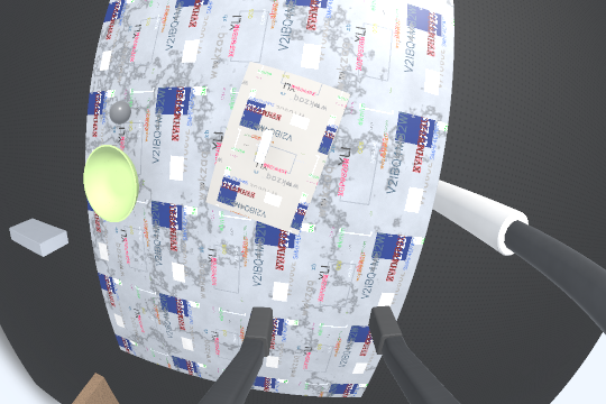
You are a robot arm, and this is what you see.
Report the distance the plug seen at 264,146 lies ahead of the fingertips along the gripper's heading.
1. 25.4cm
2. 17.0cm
1.
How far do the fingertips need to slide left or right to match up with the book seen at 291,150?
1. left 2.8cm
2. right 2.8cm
1.
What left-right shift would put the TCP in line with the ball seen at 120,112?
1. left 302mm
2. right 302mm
1.
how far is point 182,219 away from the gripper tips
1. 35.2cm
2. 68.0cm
1.
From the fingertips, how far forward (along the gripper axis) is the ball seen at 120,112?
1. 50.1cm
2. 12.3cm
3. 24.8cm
3.
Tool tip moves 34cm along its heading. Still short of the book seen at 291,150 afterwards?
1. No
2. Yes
1.
